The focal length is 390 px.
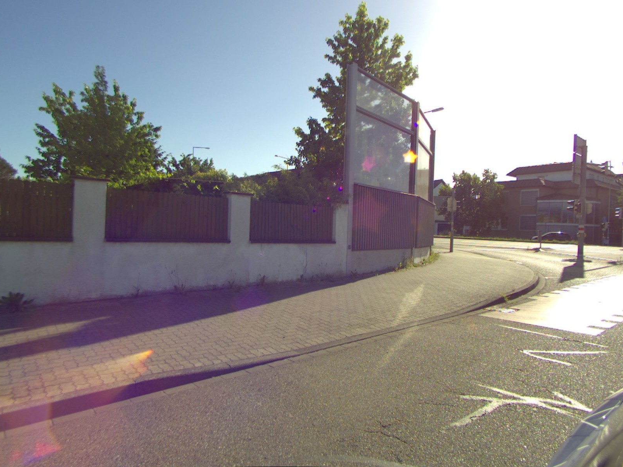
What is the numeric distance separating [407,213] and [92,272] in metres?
9.50

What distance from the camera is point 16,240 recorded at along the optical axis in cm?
558

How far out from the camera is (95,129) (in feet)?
24.1

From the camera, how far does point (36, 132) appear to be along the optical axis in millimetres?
13637

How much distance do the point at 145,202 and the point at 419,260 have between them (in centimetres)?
1021

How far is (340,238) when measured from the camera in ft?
33.4

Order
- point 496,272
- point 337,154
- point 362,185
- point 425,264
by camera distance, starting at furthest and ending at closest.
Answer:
point 425,264 → point 496,272 → point 337,154 → point 362,185

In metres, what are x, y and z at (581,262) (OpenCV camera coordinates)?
(11.70, 1.20, 17.76)

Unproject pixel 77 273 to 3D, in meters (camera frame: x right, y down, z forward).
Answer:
(-3.89, 0.64, 6.17)

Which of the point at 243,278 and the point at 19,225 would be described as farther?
the point at 243,278

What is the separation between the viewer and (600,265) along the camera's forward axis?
16470mm

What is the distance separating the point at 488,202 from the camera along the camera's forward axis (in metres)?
59.8

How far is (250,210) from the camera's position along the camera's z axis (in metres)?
8.34

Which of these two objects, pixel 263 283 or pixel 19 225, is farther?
pixel 263 283

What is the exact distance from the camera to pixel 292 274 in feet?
30.1

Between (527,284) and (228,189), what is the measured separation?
795cm

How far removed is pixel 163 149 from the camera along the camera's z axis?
42375mm

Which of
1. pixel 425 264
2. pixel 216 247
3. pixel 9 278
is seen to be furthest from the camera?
pixel 425 264

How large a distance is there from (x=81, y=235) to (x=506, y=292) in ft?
28.5

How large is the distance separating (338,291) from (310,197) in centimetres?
265

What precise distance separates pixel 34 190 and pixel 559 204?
66.4 meters

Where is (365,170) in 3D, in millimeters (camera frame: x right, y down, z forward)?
(1538, -1734, 11149)

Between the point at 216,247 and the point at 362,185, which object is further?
the point at 362,185
